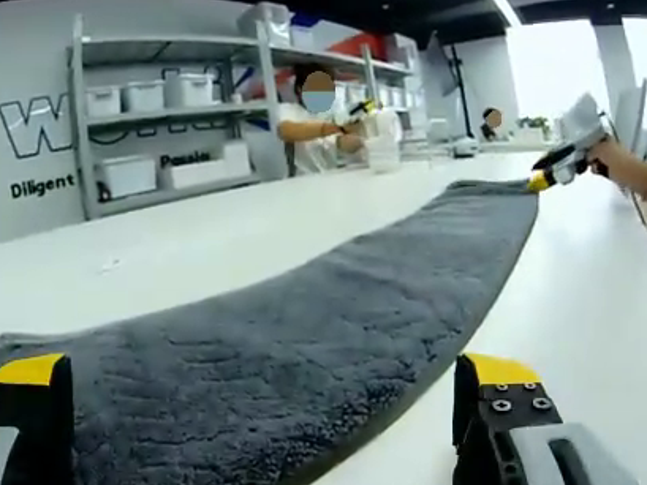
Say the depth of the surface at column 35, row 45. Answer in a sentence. Its depth is about 1.51 metres.
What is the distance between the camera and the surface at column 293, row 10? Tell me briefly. About 3.38 metres.
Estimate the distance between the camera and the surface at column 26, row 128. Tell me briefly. About 1.62 metres.
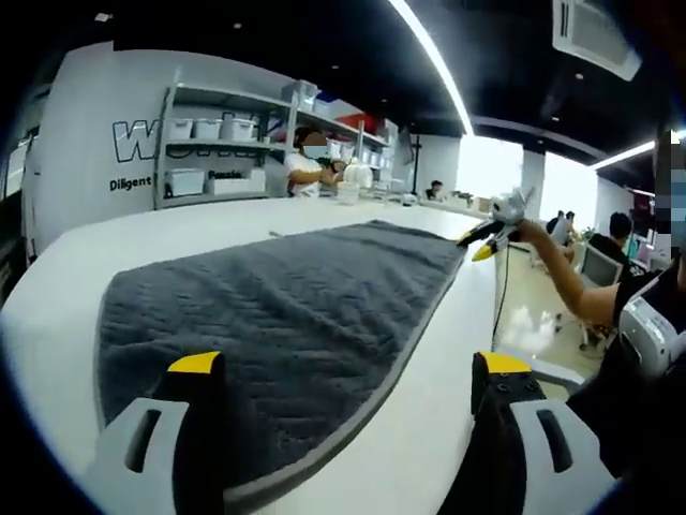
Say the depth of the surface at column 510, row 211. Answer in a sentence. Its depth is about 0.40 metres.
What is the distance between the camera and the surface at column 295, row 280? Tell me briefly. About 0.27 metres.
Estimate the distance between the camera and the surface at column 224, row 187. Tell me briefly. About 2.12 metres.
